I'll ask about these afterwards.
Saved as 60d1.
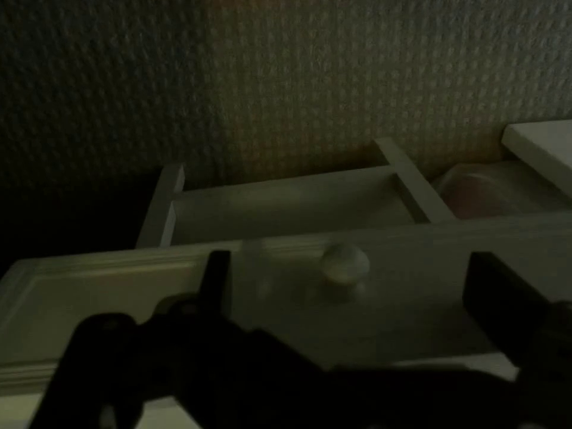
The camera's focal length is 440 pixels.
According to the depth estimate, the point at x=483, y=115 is 66.8 cm from the camera.
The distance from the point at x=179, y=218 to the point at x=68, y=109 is 22.2 cm.
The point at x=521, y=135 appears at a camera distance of 63.9 cm.
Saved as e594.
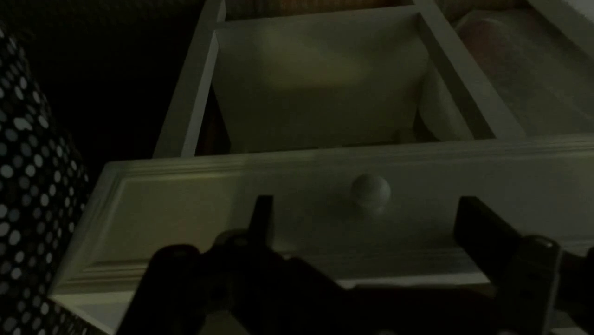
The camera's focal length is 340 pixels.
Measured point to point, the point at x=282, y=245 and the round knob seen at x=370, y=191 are 5.1 cm apart.
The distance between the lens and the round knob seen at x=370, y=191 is 17.2 cm.
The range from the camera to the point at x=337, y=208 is 17.8 cm.
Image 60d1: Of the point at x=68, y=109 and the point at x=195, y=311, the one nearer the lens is the point at x=195, y=311.
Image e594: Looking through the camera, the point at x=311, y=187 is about 18.7 cm away.
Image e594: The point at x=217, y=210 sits 18.2 cm from the camera.
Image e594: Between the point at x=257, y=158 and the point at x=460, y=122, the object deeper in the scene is the point at x=460, y=122.
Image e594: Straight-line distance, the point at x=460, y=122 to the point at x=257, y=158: 37.3 cm.
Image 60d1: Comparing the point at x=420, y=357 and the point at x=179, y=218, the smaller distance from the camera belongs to the point at x=420, y=357.
